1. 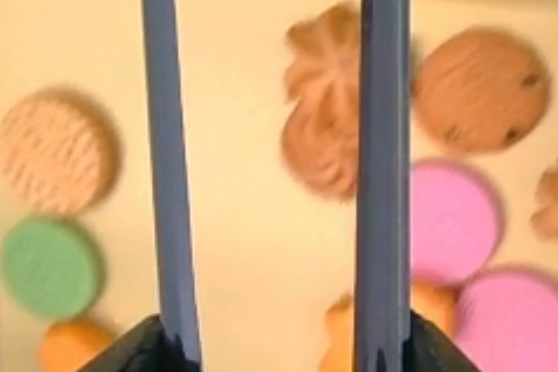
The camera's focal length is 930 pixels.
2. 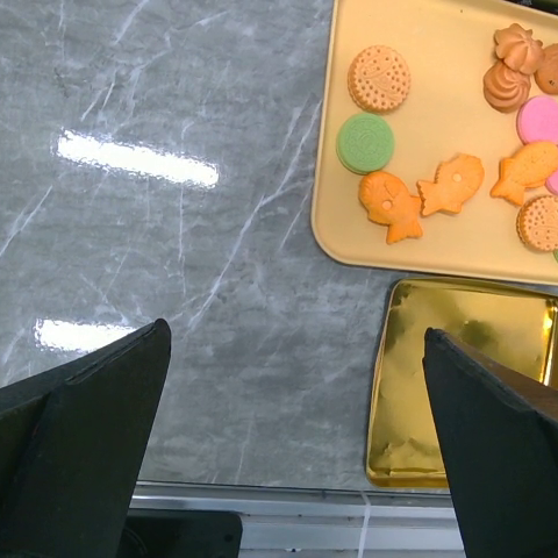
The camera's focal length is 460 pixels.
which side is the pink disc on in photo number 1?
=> right
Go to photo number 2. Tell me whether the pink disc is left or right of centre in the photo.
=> right
